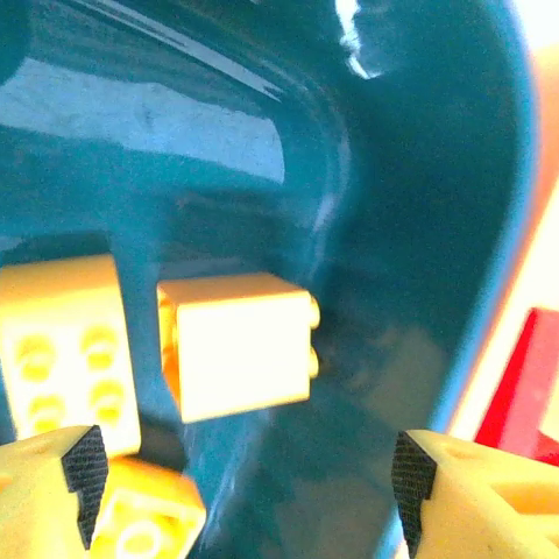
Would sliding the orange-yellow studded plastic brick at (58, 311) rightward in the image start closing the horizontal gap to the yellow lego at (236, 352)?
Yes.

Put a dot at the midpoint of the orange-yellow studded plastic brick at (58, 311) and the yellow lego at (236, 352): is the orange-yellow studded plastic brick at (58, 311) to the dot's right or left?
Left.

